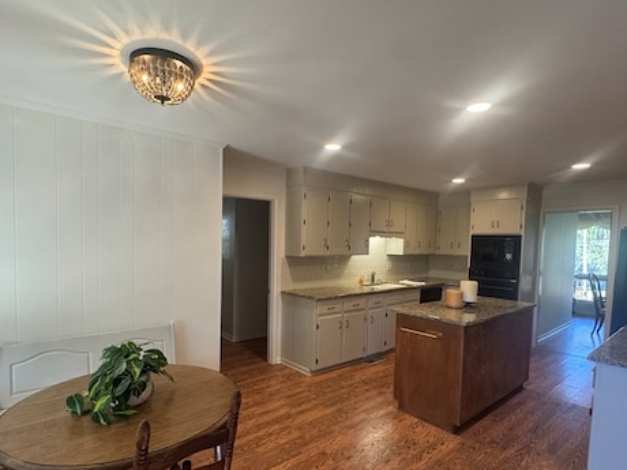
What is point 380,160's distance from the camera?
3.97m

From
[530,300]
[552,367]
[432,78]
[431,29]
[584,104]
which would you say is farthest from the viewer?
[530,300]

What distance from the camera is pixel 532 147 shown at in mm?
3438

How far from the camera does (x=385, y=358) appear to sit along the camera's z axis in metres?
4.74

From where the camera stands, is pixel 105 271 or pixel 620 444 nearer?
pixel 620 444

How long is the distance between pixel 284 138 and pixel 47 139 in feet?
5.67

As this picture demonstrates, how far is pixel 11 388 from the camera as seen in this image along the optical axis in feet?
7.10

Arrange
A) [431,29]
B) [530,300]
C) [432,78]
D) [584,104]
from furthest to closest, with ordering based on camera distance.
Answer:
1. [530,300]
2. [584,104]
3. [432,78]
4. [431,29]

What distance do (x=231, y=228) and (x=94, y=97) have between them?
3436 millimetres

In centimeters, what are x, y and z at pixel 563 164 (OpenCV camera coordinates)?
(265, -73, 409)

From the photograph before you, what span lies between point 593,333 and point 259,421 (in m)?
6.29

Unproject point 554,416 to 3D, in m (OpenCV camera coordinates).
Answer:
(2.16, 1.65, 3.27)

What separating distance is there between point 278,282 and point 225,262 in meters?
1.60

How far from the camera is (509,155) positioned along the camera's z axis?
3.74m

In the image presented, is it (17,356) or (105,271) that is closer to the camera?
(17,356)

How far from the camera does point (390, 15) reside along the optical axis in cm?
147

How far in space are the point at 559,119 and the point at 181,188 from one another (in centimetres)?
286

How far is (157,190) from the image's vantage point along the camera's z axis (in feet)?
9.59

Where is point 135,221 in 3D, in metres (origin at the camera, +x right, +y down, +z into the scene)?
(-1.42, -0.10, 2.80)

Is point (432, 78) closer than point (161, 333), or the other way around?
point (432, 78)

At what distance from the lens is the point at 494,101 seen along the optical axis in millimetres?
2327

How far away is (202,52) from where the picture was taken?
1716 mm

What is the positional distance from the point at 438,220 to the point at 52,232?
5.66m
